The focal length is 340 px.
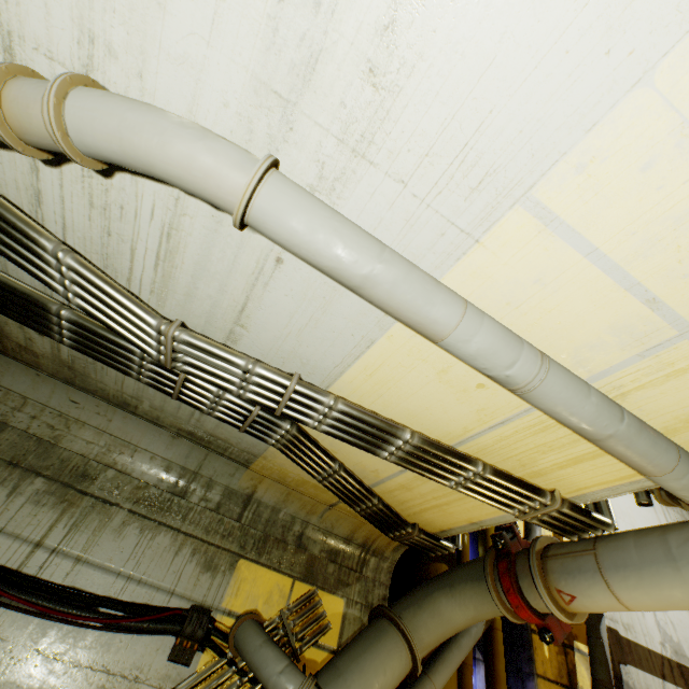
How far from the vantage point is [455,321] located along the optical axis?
4.96ft

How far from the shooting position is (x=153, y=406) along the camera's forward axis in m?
3.24

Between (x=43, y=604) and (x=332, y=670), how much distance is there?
7.87ft

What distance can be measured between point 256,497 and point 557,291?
3627 mm

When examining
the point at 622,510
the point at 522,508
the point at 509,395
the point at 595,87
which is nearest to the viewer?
the point at 595,87

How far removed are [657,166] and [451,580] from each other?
12.7 ft

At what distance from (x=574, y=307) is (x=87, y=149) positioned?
85.1 inches

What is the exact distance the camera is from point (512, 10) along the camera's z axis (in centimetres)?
102

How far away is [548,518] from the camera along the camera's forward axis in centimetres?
274

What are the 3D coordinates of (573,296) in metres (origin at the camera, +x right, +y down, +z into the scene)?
(1.05, -0.22, 1.58)

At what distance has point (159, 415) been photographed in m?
3.33

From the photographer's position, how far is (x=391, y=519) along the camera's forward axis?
3521mm

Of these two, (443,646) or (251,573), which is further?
(443,646)

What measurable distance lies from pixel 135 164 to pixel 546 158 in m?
1.54

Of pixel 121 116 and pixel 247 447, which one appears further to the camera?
pixel 247 447

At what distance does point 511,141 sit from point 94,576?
4.27 meters

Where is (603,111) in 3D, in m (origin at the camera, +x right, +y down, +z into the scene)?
(0.85, -0.76, 1.12)

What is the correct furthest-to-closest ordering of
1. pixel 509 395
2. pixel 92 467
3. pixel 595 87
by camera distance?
1. pixel 92 467
2. pixel 509 395
3. pixel 595 87

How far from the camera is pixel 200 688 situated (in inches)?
114

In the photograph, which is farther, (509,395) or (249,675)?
(249,675)

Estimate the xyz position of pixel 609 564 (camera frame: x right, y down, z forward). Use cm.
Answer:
(198, 164, 256)

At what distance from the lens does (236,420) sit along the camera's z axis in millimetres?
2830

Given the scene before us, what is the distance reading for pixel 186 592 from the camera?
323cm
